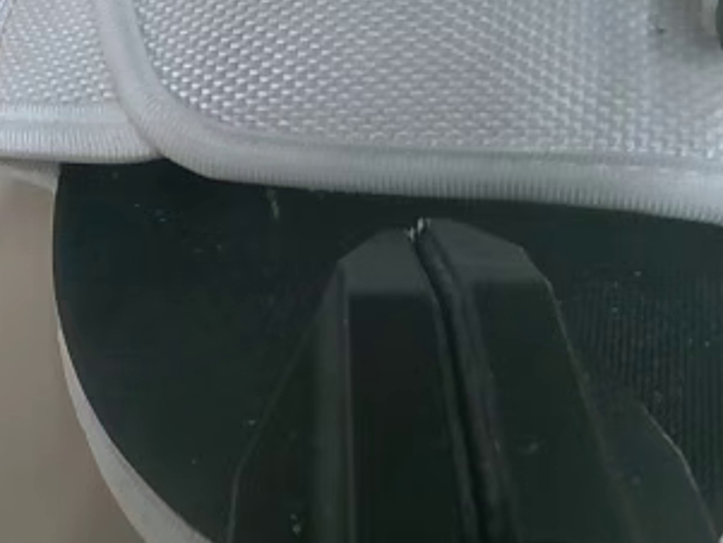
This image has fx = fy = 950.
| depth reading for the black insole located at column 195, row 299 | 11.8 cm |
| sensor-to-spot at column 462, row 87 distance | 10.5 cm |
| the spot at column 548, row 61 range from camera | 10.4 cm |
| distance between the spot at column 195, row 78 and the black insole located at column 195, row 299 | 2.8 cm |
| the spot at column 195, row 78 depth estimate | 11.7 cm |
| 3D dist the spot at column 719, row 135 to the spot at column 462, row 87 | 2.8 cm |
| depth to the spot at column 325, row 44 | 11.3 cm |
